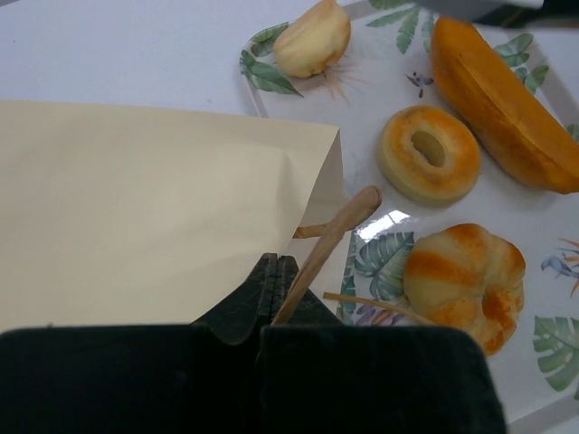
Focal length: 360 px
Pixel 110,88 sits 14.4 inches from the camera.
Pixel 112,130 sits 10.9 inches from the camera.
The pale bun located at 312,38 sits 12.7 inches from the camera.
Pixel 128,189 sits 10.6 inches from the camera.
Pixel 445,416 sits 1.1 inches from the camera.
